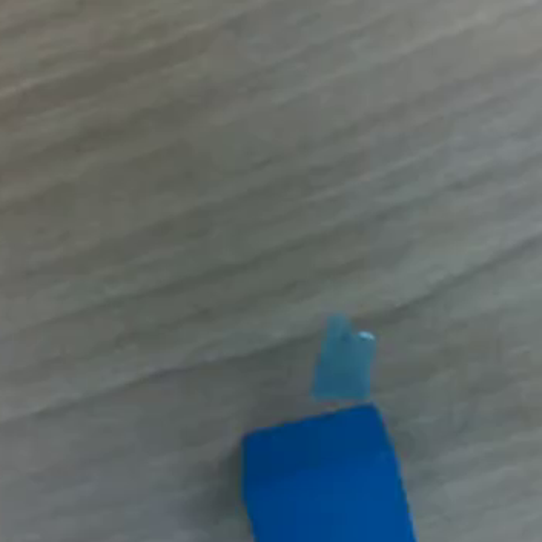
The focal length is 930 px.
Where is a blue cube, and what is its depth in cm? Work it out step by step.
Position in the image: (324, 495)
Endpoints: (254, 531), (404, 494)
Apparent size = √((404 − 254)² + (531 − 494)²) = 154 px
Physical size ≈ 2.5 cm
Distance = focal length × physical size / apparent size = 930 × 2.5 / 154 = 15.1 cm
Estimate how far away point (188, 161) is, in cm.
16.3
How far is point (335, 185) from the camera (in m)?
0.164
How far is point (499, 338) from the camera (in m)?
0.171
